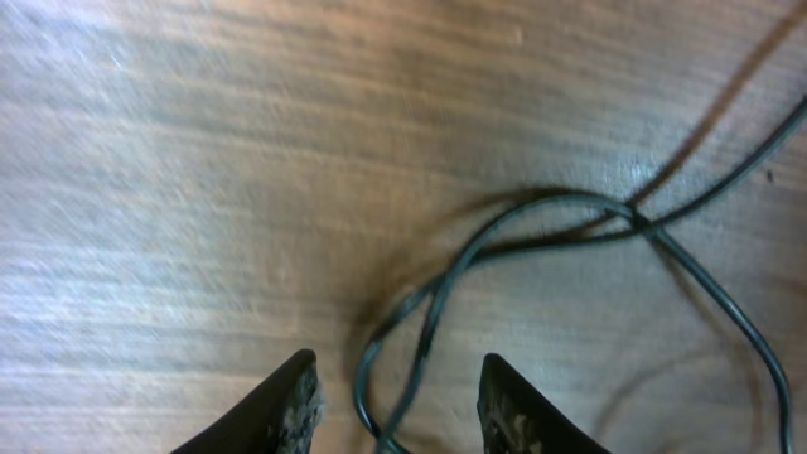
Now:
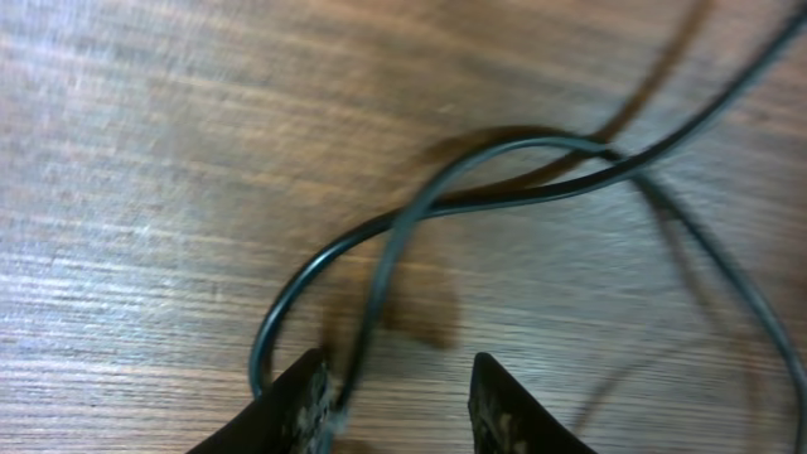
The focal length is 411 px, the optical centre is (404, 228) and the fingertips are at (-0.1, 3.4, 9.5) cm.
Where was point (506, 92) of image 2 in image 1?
[548, 157]
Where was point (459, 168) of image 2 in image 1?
[499, 224]
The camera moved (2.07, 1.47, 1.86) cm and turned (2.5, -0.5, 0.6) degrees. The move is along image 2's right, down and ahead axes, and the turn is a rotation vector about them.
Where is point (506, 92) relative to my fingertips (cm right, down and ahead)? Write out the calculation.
In image 1: (548, 157)
Lens distortion: small
With the camera's turn undone = (548, 157) rotated by (-2.5, 0.5, -0.6) degrees = (550, 174)
Shift in y = 174 - 92 = 82 px
Pixels from centre = 174 - 228 = -54 px
Depth = (focal length × move down - pixels from centre × move ahead) / shift = (411 × 1.47 - (-54) × 1.86) / 82 = (604.17 - (-100.44)) / 82 = 704.61 / 82 = 8.6 cm
Right of the camera = (x - centre x) × depth / focal length = (506 - 404) × 8.6 / 411 = 2.1 cm
Down from the camera = (y - centre y) × depth / focal length = (92 - 228) × 8.6 / 411 = -2.8 cm
Offset = (right, down, depth) - fingertips = (2.1, -2.8, 8.6) - (-0.1, 3.4, 9.5) = (2.2, -6.2, -0.9) cm
Between the fingers? no
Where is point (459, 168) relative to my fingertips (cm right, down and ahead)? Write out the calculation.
In image 1: (499, 224)
Lens distortion: small
With the camera's turn undone = (499, 224) rotated by (-2.5, 0.5, -0.6) degrees = (503, 241)
Shift in y = 241 - 168 = 73 px
Pixels from centre = 241 - 228 = 13 px
Depth = (focal length × move down - pixels from centre × move ahead) / shift = (411 × 1.47 - 13 × 1.86) / 73 = (604.17 - 24.18) / 73 = 579.99 / 73 = 7.9 cm
Right of the camera = (x - centre x) × depth / focal length = (459 - 404) × 7.9 / 411 = 1.1 cm
Down from the camera = (y - centre y) × depth / focal length = (168 - 228) × 7.9 / 411 = -1.2 cm
Offset = (right, down, depth) - fingertips = (1.1, -1.2, 7.9) - (-0.1, 3.4, 9.5) = (1.2, -4.6, -1.6) cm
Between the fingers? no
